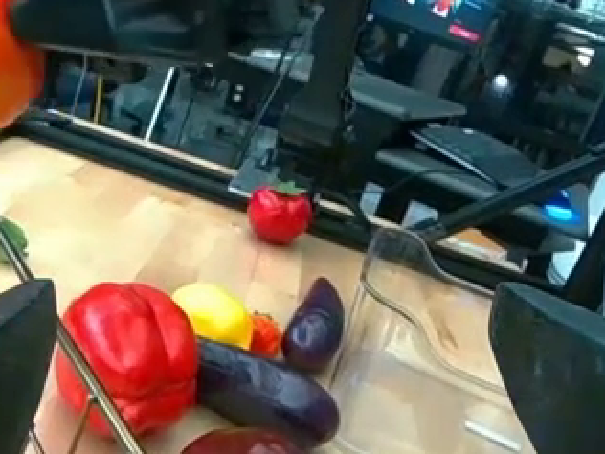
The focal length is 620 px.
**Question:** Between the point at <600, 395> and the point at <517, 104>, what's the distance (meters)? Leave out the unit.
**Answer:** 3.862

**Question:** the point at <512, 177> further from lens than the point at <0, 240>
(yes/no)
**Answer:** Yes.

**Question:** what is distance of the point at <517, 104> to the camera
I need it in meters. Leave out the unit.
**Answer:** 3.695

**Question:** At what distance from the camera does the point at <523, 188> appear (meters)? Leave out the unit.
**Answer:** 0.746

**Question:** Tell me: the point at <600, 395> or the point at <475, 366>, which is nearer the camera?
**Answer:** point at <600, 395>

